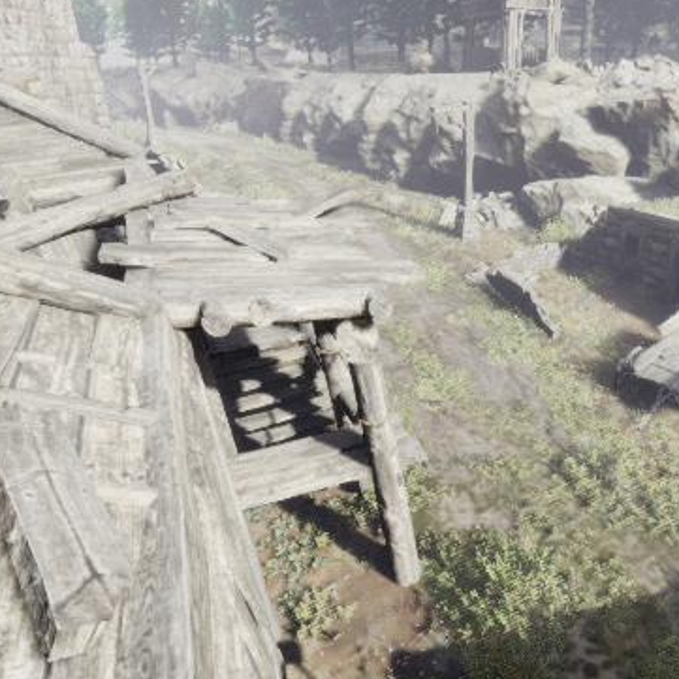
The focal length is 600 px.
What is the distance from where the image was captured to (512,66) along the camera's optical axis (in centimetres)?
2820

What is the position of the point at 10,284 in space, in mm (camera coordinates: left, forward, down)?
(2806, 5737, -491)

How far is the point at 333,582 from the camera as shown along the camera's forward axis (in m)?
9.64

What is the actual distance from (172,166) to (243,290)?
17.5 m

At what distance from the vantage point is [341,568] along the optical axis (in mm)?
9827

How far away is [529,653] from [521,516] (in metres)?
2.56

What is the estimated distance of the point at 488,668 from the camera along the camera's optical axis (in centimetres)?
811

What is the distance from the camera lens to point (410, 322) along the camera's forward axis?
53.4 feet

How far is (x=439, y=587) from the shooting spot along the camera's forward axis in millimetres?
9326

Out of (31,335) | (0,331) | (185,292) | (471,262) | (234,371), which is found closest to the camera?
(0,331)

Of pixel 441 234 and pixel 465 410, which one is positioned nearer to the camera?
pixel 465 410

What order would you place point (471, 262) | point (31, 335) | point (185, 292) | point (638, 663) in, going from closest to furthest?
point (31, 335) → point (185, 292) → point (638, 663) → point (471, 262)

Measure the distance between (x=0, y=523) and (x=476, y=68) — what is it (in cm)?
3147

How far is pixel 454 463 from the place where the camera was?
1144 cm

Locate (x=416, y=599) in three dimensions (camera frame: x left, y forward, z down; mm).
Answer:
(-1230, 9220, 3933)

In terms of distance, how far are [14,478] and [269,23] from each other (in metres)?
57.7

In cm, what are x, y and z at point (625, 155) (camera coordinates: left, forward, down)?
(-1104, 2155, -711)

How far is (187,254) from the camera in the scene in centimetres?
774

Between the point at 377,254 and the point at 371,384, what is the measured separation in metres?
13.0

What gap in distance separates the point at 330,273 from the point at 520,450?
6.23m

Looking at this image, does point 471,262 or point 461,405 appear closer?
point 461,405

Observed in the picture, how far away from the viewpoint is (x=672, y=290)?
1605cm

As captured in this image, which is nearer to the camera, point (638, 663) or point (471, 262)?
point (638, 663)
